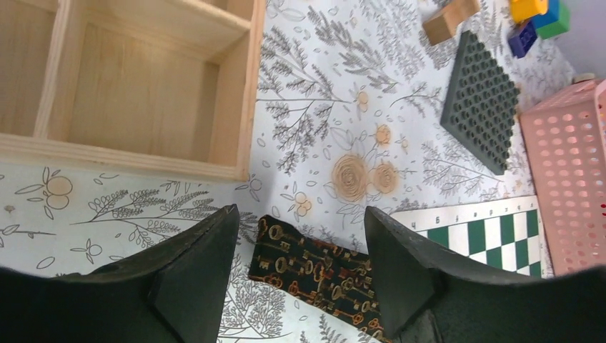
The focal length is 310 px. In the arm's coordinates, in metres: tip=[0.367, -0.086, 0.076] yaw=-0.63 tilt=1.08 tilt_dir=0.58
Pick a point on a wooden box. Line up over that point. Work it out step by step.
Wooden box: at (129, 73)
Where the gripper would land: (259, 211)
Error right in the picture: about -0.073 m
Error up in the picture: about 0.077 m
Picture right, in the arm's axes = (cos(yaw), sin(yaw)) = (cos(-0.63), sin(-0.63)) = (0.808, -0.589)
Picture up, in the arm's axes = (-sin(yaw), cos(yaw)) = (0.589, 0.808)
Move = error right * picture right + error up * picture up = -0.073 * (0.808, -0.589) + 0.077 * (0.589, 0.808) = (-0.014, 0.105) m
Goal = tip + move = (0.367, -0.086) + (-0.014, 0.105) = (0.353, 0.019) m
Length of the move = sqrt((-0.014)^2 + 0.105^2) = 0.106 m
Lined up before moving (within 0.02 m)? 0.106 >= 0.02, so no
